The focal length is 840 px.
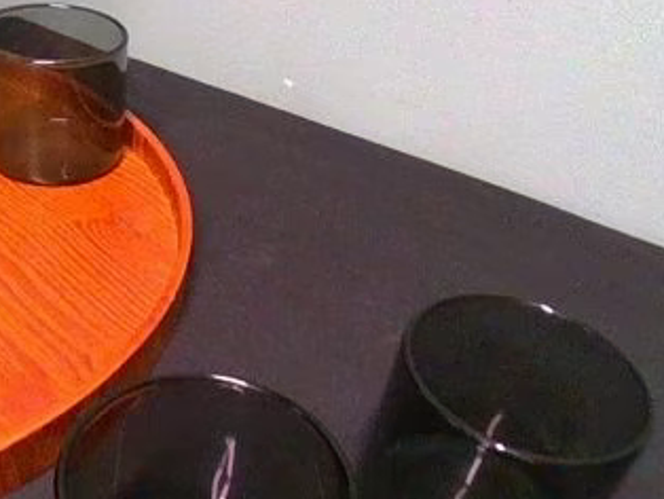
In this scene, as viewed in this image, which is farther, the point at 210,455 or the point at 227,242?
the point at 227,242

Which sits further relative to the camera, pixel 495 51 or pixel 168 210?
pixel 495 51

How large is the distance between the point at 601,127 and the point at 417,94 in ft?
0.296

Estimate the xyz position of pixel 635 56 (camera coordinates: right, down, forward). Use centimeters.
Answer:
(13.2, -8.5, 39.9)

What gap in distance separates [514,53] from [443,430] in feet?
0.848

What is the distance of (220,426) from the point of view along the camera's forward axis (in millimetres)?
213

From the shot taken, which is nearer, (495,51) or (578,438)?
(578,438)

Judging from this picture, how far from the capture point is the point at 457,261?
1.224 feet

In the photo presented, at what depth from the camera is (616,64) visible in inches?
15.90

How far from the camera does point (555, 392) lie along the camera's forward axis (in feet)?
0.841

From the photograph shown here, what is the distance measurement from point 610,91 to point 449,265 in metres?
0.117

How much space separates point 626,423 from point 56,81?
0.807 ft

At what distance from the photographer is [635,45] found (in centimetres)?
39.8

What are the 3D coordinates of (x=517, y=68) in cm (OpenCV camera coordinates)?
(8.6, -8.6, 42.2)

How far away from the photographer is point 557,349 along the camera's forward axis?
0.832 feet

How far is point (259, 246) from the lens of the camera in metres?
0.354

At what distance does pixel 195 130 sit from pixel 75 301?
0.161 metres

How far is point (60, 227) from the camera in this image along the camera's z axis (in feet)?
1.097

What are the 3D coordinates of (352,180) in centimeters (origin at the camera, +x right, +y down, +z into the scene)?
(0.9, -3.3, 41.7)

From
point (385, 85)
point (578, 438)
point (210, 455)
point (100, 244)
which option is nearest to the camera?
point (210, 455)

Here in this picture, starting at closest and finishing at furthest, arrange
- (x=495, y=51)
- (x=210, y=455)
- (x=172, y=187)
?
(x=210, y=455)
(x=172, y=187)
(x=495, y=51)

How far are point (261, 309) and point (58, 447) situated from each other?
0.106m

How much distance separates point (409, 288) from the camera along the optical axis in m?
0.349
